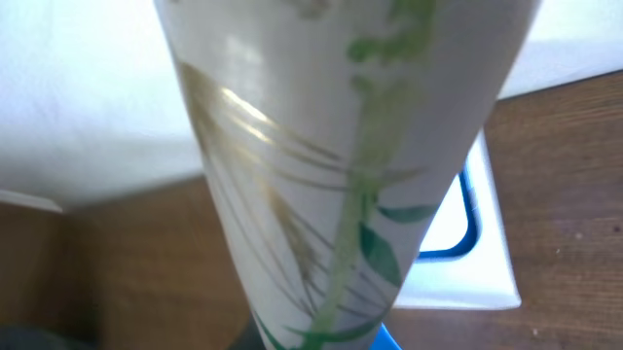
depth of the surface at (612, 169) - 175 mm.
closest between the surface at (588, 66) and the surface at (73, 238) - The surface at (588, 66).
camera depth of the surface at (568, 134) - 193 mm.
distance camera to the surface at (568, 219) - 181 mm.
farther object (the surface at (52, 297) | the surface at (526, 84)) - The surface at (52, 297).
